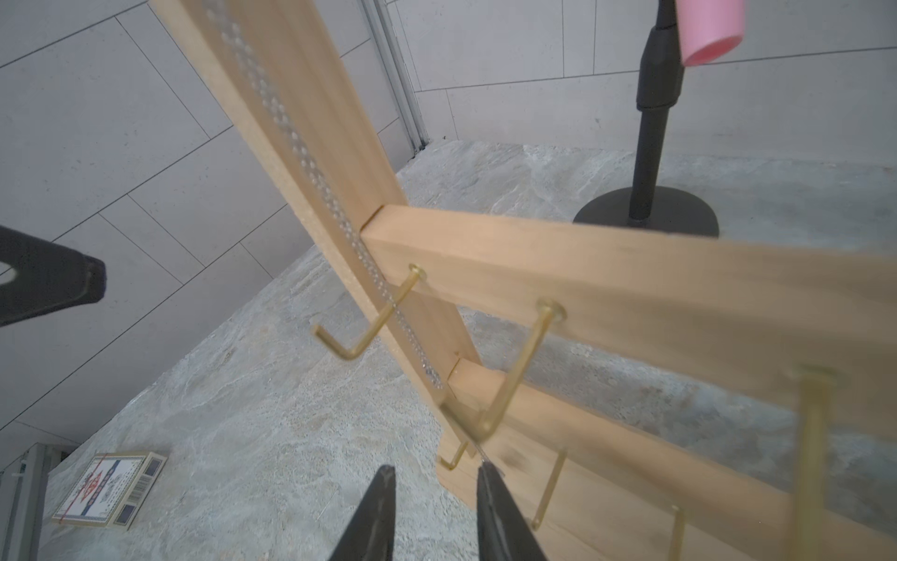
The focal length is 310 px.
Operator: left or right of the gripper, the wooden stand at (721,300)?
A. right
B. left
Robot: A
Operator: left or right of the gripper, the black stand at (649,207)?
A. right
B. left
Robot: A
Operator: So if I just push forward from here, do I pass within 30 mm of the brass hook at (418,273)?
A. Yes
B. No
Robot: B
Operator: How far in front of the end effector tip, along its axis, is the brass hook at (418,273)?
A. 16 mm
B. 27 mm
Robot: B
Operator: Along the gripper's pointing direction, would the black stand at (649,207) lie beyond a 330 mm advance?
A. Yes
B. No
Robot: B
Operator: Before grasping, in my camera's picture, do I need to go up or down to point straight at the black stand at (649,207)?
A. down
B. up
Robot: B
